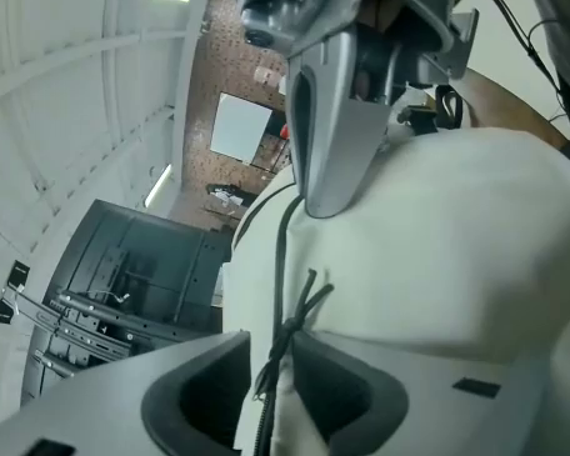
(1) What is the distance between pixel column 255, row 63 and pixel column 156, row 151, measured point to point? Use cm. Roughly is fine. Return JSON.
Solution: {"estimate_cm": 327}
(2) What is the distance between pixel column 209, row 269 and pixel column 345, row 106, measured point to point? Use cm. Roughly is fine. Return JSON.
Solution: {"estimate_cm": 87}
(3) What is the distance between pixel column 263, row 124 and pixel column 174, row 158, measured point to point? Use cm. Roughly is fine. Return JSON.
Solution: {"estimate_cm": 310}
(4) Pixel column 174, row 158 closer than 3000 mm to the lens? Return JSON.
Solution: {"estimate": false}
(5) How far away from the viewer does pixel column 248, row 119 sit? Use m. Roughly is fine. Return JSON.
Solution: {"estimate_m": 3.74}
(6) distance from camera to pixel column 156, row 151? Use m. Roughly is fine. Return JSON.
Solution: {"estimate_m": 4.20}
